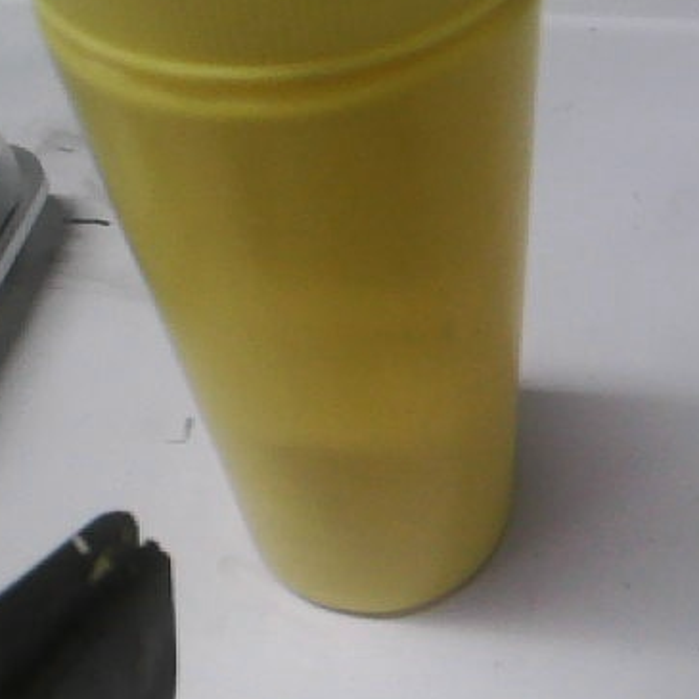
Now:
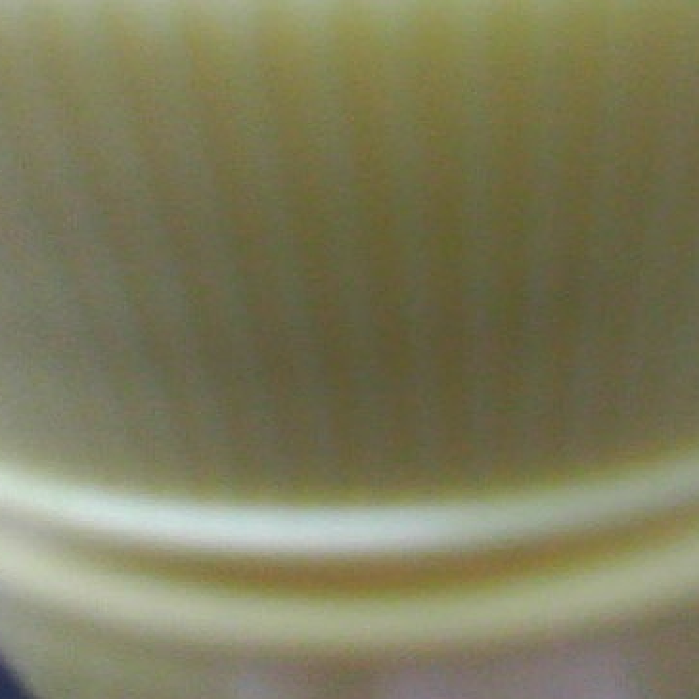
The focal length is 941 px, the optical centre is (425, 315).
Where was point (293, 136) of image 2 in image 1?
out of view
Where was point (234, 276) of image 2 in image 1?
out of view
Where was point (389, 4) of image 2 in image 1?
out of view
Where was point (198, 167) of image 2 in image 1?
out of view
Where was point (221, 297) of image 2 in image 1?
out of view
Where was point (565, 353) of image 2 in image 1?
out of view
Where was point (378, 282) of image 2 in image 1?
out of view
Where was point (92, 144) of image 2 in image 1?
out of view
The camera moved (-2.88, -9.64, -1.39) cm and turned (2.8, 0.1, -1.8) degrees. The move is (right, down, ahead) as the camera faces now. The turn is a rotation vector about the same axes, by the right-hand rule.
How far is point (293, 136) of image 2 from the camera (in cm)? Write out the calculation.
Same point in image 1: out of view, so can't triangulate
Depth ≈ 7.1 cm
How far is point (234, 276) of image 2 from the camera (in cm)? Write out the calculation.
Same point in image 1: out of view, so can't triangulate
Depth ≈ 7.4 cm
